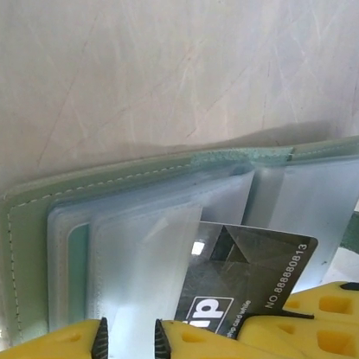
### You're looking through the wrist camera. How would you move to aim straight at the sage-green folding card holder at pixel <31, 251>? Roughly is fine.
25 mm left and 25 mm up

